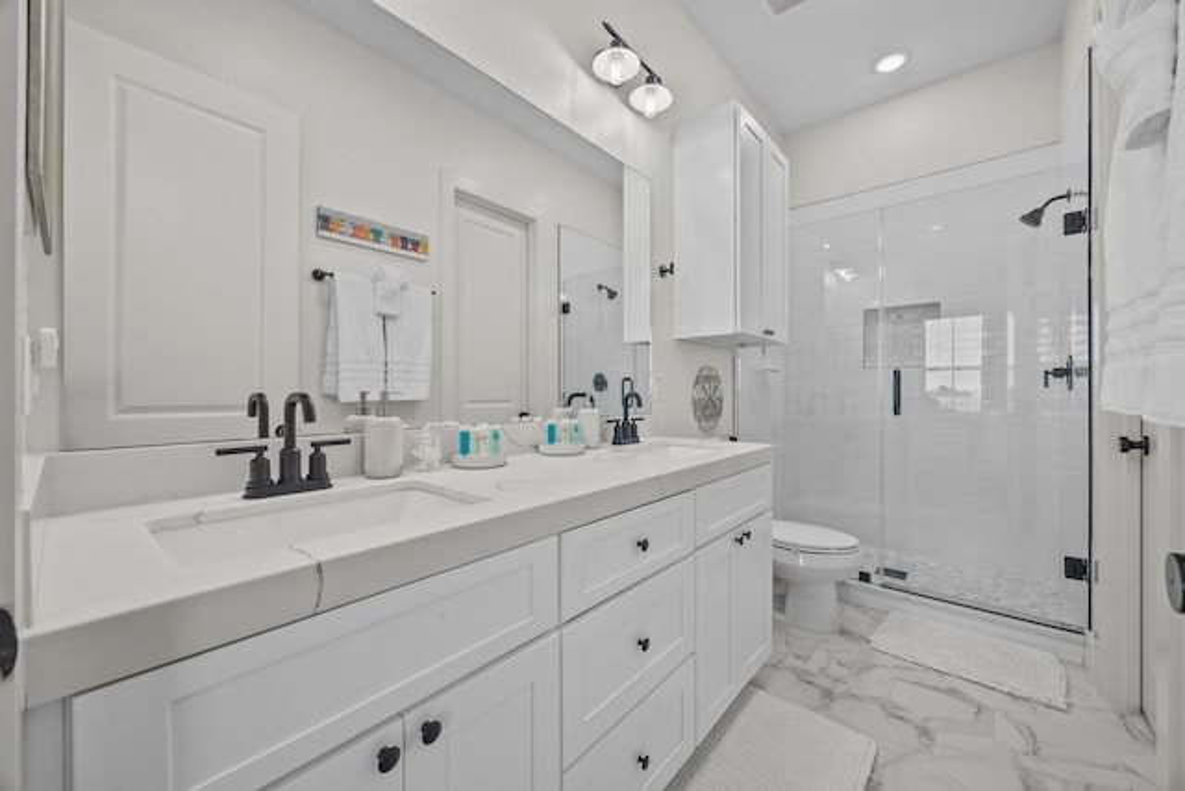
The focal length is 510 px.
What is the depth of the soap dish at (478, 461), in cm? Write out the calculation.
Endpoints: (450, 461), (506, 463)
Real size ≈ 14.1 cm
Size in the image = √((506 - 450)² + (463 - 461)²) = 56 px
Depth = focal length × real size / size in the image = 510 × 14.1 / 56 = 128.4 cm
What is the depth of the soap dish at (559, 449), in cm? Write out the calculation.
Endpoints: (538, 449), (586, 449)
Real size ≈ 14.8 cm
Size in the image = 586 - 538 = 48 px
Depth = focal length × real size / size in the image = 510 × 14.8 / 48 = 157.2 cm
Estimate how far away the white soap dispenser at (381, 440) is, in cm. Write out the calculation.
Endpoints: (383, 392), (383, 478)
Real size ≈ 18.7 cm
Size in the image = 478 - 392 = 86 px
Depth = focal length × real size / size in the image = 510 × 18.7 / 86 = 110.9 cm
